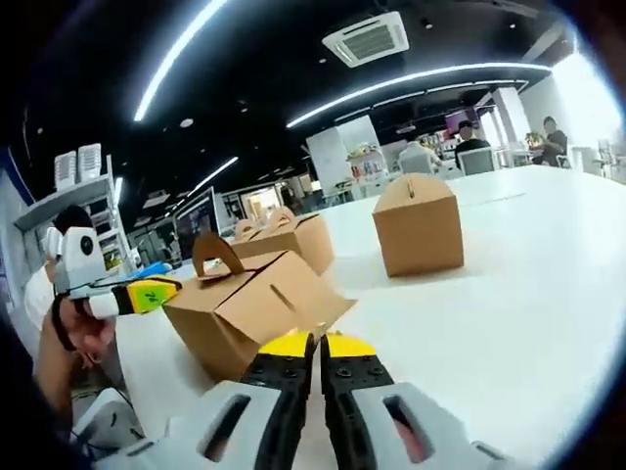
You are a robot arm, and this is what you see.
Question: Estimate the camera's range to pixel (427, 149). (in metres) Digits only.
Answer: 2.26

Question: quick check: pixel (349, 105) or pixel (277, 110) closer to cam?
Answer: pixel (277, 110)

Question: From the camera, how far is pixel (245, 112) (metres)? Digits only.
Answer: 2.88

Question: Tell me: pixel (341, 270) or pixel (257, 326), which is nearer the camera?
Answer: pixel (257, 326)

